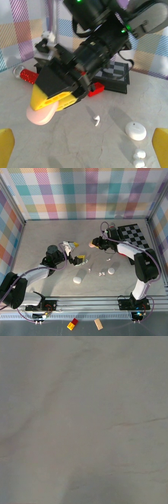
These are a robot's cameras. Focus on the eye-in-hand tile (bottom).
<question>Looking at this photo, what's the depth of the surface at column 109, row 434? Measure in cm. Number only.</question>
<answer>21</answer>
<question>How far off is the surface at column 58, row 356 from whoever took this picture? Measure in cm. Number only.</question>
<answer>24</answer>
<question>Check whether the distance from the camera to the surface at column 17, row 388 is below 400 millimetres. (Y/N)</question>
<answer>Y</answer>
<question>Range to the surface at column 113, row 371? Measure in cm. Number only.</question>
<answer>21</answer>
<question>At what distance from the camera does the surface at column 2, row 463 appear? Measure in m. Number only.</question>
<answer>0.31</answer>
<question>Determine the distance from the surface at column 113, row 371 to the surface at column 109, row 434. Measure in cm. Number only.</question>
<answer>4</answer>
